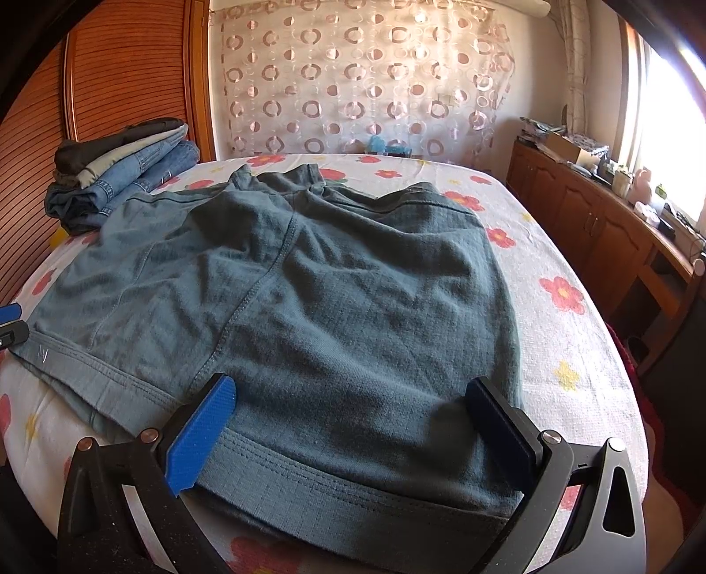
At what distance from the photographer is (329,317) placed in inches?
5.99

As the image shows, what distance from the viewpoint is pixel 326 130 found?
181.9cm

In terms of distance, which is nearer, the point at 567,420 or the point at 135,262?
the point at 567,420

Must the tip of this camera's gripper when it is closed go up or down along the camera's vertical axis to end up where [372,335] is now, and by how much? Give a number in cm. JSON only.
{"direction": "up", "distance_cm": 2.3}

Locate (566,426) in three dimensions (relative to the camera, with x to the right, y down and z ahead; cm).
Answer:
(11.3, 6.1, 10.4)

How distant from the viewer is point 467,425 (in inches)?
4.14

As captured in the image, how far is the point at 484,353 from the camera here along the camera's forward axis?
134mm

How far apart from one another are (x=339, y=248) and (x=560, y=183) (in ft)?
5.556

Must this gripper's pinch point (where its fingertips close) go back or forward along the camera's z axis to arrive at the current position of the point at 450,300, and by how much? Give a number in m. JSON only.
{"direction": "forward", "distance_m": 0.031}

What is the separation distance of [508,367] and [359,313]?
86 millimetres

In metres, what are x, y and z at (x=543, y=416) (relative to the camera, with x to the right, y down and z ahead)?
(0.100, 0.055, 0.112)

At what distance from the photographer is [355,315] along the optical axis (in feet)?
0.503

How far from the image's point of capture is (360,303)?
0.522 feet

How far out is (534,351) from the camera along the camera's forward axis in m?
0.145

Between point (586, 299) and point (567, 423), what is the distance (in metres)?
0.139

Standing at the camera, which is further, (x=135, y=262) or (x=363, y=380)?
(x=135, y=262)

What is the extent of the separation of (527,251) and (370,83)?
2.027m

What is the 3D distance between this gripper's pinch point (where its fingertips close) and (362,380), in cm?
1.3

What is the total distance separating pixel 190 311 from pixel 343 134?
212.9 centimetres

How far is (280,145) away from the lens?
76.04 inches

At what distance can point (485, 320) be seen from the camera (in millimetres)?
149

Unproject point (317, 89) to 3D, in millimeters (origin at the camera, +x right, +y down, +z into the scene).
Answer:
(-227, -1601, 1602)

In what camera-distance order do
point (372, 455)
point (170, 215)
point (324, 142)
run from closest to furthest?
point (372, 455), point (170, 215), point (324, 142)

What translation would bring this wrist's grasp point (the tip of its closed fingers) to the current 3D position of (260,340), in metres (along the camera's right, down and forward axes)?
(-0.045, -0.021, 0.007)

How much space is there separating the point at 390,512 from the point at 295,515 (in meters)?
0.034

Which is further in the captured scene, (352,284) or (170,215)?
(170,215)

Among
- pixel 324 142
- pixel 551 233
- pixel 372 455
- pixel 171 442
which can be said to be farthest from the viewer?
pixel 324 142
